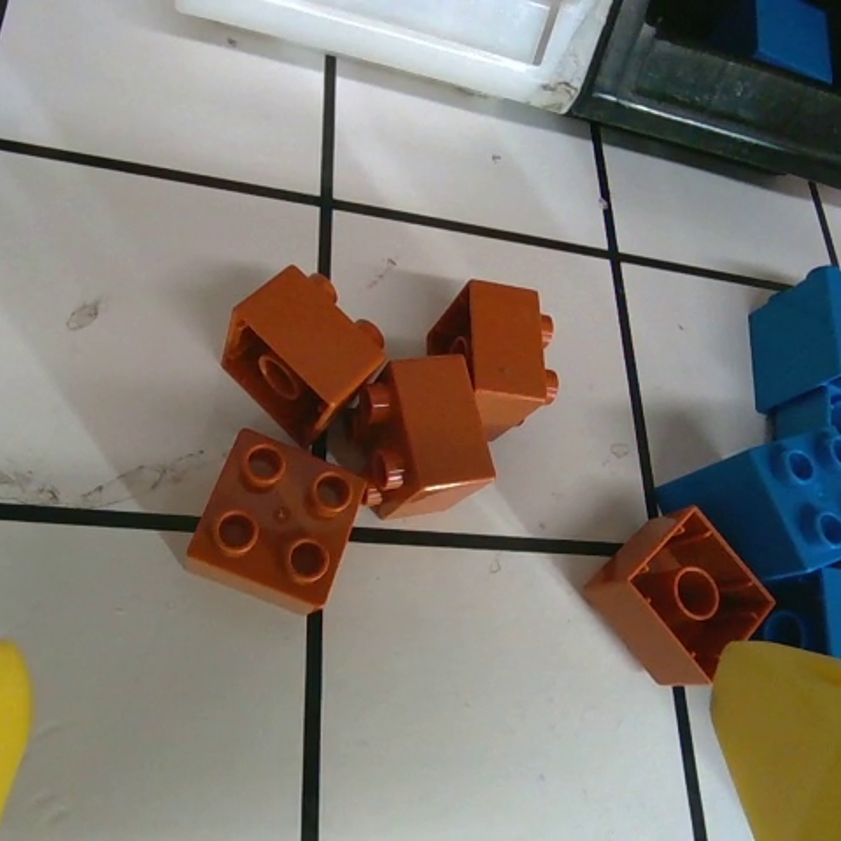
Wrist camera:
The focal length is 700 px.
### If the orange-brown lego located at (295, 351) were pushed straight away from the blue lego located at (836, 332), which way would it move from the camera's view, right or left?
Left.

### If a sheet slid horizontally across the camera's lens and covered the orange-brown lego located at (295, 351) before the blue lego located at (836, 332), which side did it come in from, left or right?
Left.

